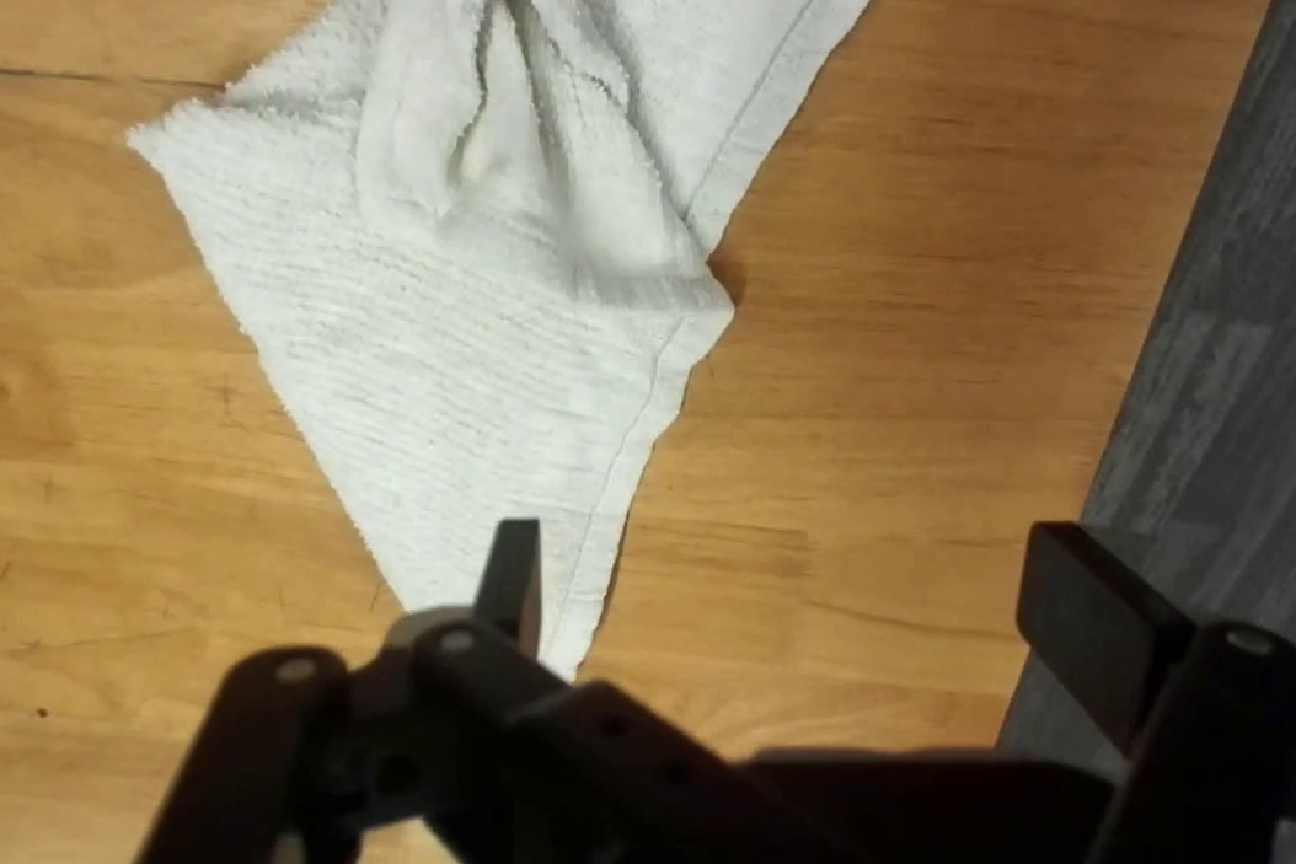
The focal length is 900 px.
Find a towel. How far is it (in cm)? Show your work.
Position in the image: (455, 183)
Edge pixels: (197, 99), (724, 329)
Size in pixels = sqrt((724 - 197)^2 + (329 - 99)^2) = 575 px
Actual size: about 17.2 cm
Distance = focal length * actual size / size in pixels = 900 * 17.2 / 575 = 26.9 cm
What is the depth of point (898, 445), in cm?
33.1
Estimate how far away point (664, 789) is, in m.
0.08
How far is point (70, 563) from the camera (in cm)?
39.3
